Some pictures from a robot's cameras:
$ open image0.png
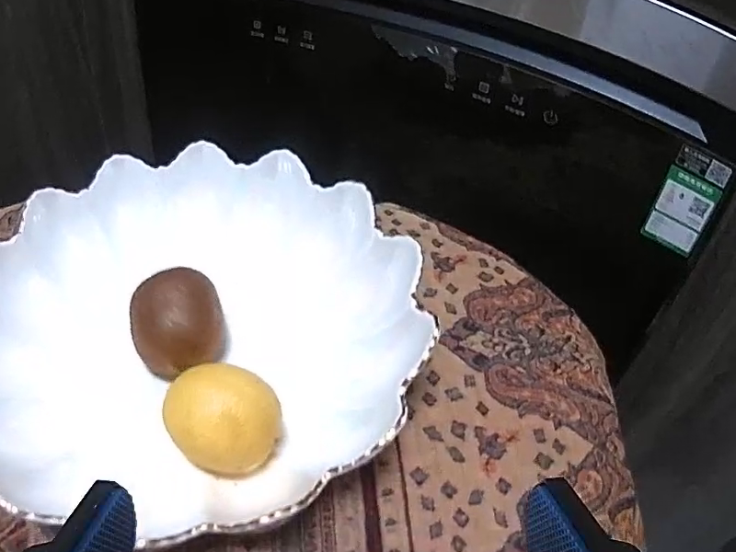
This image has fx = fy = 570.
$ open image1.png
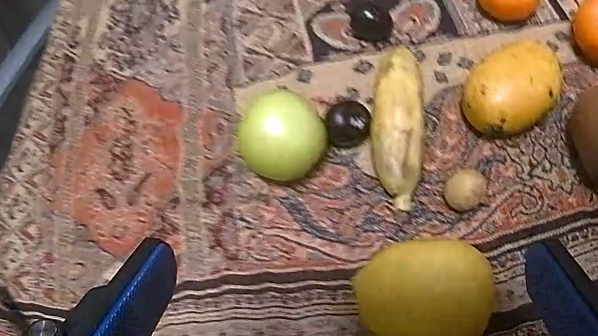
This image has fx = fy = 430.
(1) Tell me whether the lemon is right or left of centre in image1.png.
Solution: Right
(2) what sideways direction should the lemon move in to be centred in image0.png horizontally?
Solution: Right
